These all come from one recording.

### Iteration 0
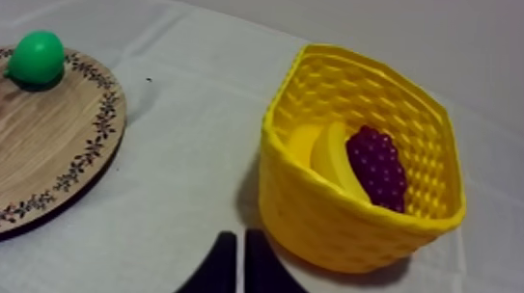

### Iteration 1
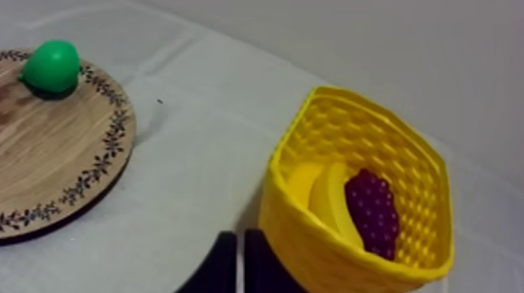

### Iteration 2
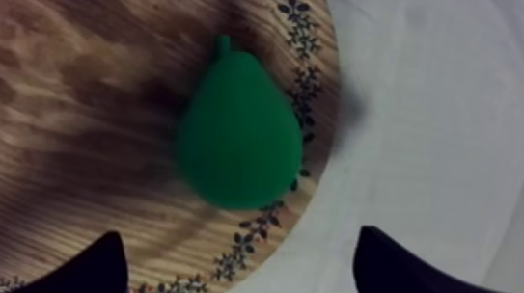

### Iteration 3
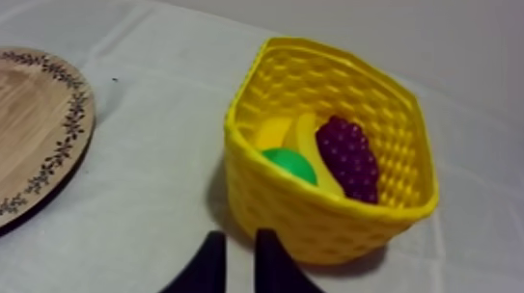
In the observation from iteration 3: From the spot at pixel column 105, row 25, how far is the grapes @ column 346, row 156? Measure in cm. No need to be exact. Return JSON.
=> {"result_cm": 40}
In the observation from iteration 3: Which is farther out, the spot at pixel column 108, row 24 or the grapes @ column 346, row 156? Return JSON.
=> {"result": "spot at pixel column 108, row 24"}
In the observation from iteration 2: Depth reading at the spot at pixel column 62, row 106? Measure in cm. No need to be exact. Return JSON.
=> {"result_cm": 19}
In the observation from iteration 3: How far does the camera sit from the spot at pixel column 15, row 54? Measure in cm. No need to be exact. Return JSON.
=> {"result_cm": 41}
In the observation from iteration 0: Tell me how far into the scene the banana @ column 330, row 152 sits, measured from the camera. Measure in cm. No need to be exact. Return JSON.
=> {"result_cm": 37}
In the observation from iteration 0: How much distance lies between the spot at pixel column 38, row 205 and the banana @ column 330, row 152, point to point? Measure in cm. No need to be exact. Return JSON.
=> {"result_cm": 28}
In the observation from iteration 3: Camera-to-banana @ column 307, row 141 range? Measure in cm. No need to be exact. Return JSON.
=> {"result_cm": 38}
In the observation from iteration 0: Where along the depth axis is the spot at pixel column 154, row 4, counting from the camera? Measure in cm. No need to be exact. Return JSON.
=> {"result_cm": 59}
